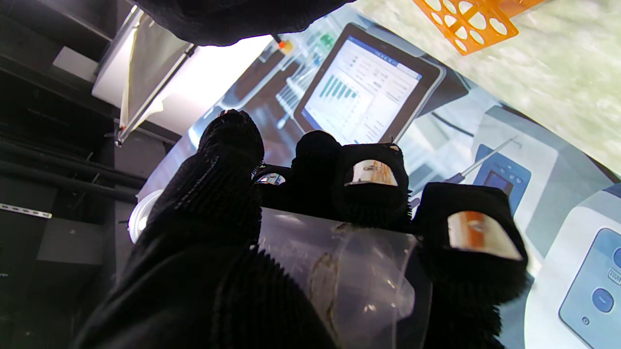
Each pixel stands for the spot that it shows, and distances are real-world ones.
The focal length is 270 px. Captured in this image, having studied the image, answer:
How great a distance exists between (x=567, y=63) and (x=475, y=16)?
12.2 centimetres

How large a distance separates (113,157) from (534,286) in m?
3.882

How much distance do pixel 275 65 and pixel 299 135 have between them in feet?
1.222

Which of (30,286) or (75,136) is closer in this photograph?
(30,286)

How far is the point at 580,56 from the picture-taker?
0.772ft

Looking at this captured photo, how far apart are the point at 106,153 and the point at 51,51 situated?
4.773 feet

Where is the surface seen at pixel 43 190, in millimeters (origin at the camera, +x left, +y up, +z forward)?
(2423, -158, 2398)

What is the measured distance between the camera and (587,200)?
43.8 cm

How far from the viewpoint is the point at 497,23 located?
0.202 metres

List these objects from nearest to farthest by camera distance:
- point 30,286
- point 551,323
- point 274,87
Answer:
point 551,323
point 274,87
point 30,286

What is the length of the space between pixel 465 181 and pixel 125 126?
5.589ft

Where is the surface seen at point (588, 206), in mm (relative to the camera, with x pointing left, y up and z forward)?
(-470, -55, 435)

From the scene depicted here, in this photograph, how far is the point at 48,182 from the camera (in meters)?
2.445

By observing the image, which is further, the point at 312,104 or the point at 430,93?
the point at 312,104

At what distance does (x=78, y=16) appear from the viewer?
3.489m

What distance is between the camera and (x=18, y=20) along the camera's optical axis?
125.60 inches

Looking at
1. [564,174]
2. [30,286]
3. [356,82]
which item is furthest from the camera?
[30,286]

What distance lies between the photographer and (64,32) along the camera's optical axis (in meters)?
3.486

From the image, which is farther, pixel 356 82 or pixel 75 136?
pixel 75 136

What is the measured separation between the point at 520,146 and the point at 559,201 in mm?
122

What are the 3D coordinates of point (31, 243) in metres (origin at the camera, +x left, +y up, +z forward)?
(2.245, -0.570, 2.118)

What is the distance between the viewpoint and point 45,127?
3.100 m

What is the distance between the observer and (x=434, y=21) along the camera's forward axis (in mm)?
278
